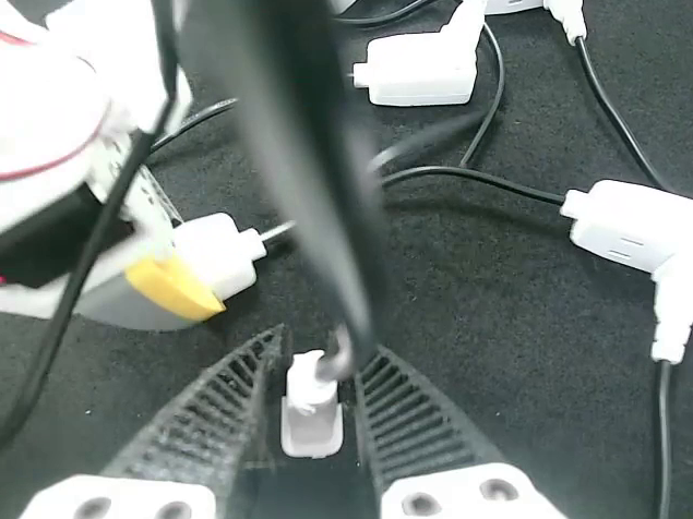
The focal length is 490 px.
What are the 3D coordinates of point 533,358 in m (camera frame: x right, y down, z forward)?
(0.069, 0.037, 0.186)

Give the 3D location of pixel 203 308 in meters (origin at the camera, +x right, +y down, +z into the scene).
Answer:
(-0.047, 0.016, 0.162)

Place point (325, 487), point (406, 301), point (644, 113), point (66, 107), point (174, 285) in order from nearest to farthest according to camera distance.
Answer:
point (66, 107)
point (174, 285)
point (325, 487)
point (406, 301)
point (644, 113)

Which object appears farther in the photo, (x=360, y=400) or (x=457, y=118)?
(x=457, y=118)

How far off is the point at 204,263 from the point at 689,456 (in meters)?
0.182

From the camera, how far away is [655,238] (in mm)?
178

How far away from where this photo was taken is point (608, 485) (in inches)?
6.66

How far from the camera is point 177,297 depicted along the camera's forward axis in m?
0.149

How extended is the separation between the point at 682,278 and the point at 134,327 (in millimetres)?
185

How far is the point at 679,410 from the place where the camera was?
17.7 cm

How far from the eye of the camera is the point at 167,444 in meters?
0.085

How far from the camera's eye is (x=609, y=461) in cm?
17.2

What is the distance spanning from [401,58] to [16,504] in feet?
0.748

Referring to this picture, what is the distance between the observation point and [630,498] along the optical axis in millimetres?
167

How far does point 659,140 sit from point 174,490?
23.3cm

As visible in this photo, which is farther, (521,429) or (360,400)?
(521,429)

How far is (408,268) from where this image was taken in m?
0.201

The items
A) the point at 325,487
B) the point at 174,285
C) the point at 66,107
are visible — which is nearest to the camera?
the point at 66,107

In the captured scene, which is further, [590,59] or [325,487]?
[590,59]

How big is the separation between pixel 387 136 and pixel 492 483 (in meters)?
0.172

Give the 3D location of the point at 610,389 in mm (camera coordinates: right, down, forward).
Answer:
(95, 47, 181)

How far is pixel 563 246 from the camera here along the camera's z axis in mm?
201

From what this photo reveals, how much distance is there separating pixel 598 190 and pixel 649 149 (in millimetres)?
53
